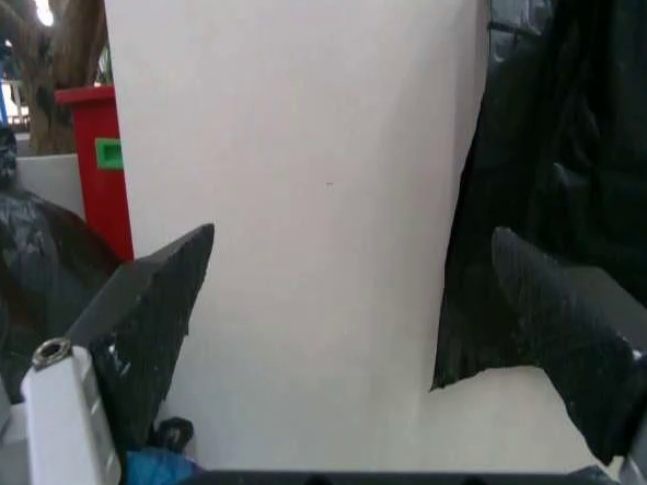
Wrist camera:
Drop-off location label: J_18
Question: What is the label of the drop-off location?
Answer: The drop-off location label is J_18.

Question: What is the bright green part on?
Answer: The red object at the left

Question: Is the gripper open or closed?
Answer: The gripper is open, with its two fingers wide apart.

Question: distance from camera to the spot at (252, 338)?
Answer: Approx. 51.9 centimetres

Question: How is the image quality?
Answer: The image is a little soft and grainy, with a bright spot at the top left.

